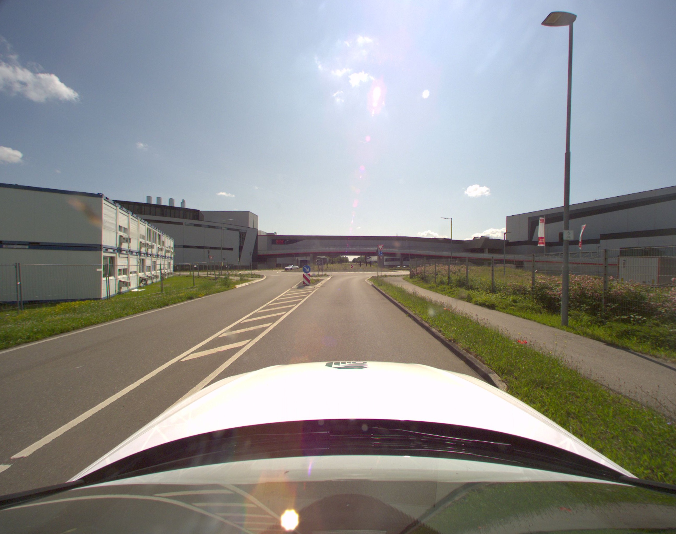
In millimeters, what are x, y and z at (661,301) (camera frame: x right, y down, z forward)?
(6889, 767, 5463)

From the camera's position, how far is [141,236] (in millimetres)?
21237

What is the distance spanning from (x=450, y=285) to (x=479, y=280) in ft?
10.7

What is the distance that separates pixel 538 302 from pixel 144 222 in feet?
90.6

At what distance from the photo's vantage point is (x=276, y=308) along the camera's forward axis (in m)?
9.10

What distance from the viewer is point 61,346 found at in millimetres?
4943

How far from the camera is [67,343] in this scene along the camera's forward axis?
518 centimetres

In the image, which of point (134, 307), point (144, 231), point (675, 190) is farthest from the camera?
point (675, 190)

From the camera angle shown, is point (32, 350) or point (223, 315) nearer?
point (32, 350)

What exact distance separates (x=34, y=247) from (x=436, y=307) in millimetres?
18476

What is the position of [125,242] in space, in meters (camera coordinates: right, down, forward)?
(-13.91, -1.43, 16.17)

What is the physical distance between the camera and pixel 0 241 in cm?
1177

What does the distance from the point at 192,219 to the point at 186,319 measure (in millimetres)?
73774

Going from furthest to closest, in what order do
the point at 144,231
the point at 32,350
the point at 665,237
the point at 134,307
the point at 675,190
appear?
1. the point at 675,190
2. the point at 665,237
3. the point at 144,231
4. the point at 134,307
5. the point at 32,350

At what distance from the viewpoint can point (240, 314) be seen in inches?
317

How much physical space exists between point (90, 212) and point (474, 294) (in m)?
19.8

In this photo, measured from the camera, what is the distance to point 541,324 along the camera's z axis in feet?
22.2

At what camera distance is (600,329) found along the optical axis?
5944 millimetres

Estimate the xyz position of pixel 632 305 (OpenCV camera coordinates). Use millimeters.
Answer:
(7000, 953, 6103)

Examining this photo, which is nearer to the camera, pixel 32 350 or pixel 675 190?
pixel 32 350

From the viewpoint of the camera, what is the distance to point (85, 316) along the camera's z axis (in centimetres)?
725

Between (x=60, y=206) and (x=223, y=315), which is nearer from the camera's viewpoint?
(x=223, y=315)

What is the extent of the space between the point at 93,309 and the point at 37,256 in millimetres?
8323
